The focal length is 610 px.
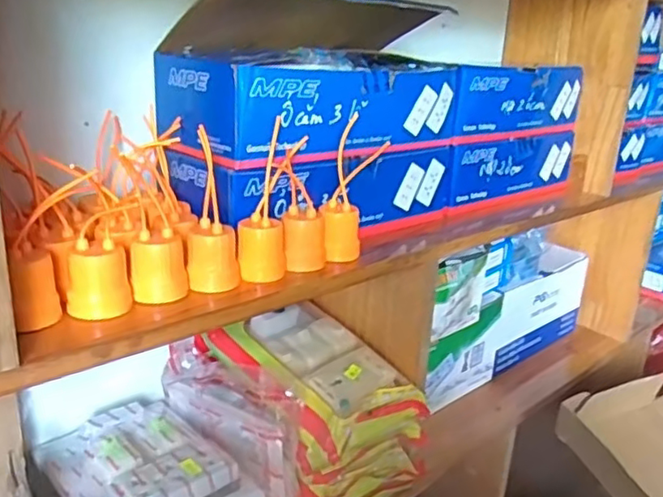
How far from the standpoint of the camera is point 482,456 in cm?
94.6

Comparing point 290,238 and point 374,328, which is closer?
point 290,238

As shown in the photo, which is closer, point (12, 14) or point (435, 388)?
point (12, 14)

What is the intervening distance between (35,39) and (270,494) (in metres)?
0.457

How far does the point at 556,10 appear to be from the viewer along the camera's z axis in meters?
0.891

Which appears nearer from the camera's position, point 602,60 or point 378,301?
point 378,301

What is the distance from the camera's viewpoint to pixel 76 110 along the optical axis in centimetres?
54.9

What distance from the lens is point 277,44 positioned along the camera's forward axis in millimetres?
640

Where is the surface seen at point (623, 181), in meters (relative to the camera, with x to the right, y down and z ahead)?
(0.497, -0.114, 1.043)

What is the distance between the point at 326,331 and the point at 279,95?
0.917ft

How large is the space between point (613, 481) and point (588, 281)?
0.505 meters

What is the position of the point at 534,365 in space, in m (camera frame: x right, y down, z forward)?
(0.346, 0.199, 1.043)

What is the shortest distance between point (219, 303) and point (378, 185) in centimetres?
22.0

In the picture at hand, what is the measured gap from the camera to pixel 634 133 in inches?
40.06

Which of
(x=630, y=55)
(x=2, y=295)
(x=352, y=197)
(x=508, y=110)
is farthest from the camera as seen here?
(x=630, y=55)

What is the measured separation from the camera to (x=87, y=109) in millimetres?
556

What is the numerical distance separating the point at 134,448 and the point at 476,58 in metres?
0.785

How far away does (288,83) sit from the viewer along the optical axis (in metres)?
0.510

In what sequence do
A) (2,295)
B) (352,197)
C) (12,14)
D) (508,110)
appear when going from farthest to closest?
(508,110) → (352,197) → (12,14) → (2,295)

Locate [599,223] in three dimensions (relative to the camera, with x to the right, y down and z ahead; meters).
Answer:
(0.474, -0.045, 1.085)

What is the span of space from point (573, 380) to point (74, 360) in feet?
2.966

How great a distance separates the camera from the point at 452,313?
0.753m

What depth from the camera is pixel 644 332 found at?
1.181 m
